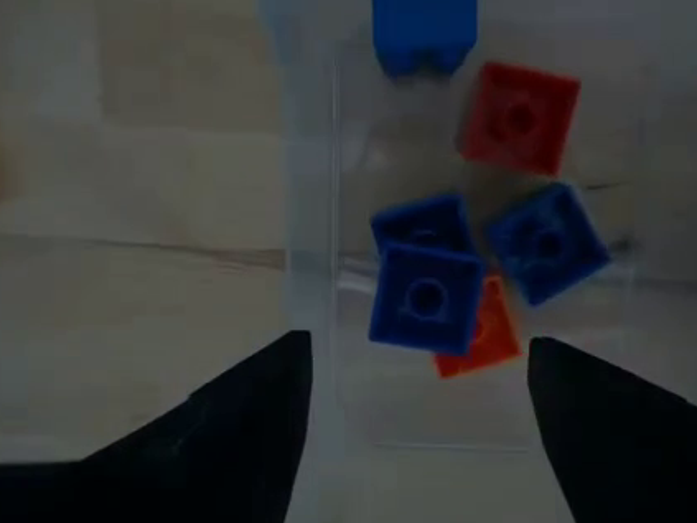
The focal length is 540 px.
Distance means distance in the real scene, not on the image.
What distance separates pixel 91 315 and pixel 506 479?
0.633 feet

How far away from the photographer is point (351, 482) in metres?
0.24

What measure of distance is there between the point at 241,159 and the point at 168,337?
0.08 meters

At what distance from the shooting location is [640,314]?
0.690 ft

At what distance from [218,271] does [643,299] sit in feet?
0.57

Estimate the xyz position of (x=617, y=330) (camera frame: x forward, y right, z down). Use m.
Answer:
(0.213, 0.110, 0.028)

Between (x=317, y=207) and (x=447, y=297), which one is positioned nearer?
(x=447, y=297)

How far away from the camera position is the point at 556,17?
0.620 feet

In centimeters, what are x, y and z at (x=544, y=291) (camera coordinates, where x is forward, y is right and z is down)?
(18.7, 7.0, 1.1)

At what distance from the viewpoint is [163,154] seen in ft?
0.70

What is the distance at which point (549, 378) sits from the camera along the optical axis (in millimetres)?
94

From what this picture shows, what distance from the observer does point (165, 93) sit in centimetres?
20.8

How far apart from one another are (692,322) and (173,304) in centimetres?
21.3

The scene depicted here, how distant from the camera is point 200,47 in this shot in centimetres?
20.4

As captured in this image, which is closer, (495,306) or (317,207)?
(495,306)

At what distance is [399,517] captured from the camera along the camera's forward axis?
0.789 ft

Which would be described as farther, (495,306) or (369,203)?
(369,203)

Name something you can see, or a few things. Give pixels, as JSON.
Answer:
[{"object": "clear bin", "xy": [323, 208]}]
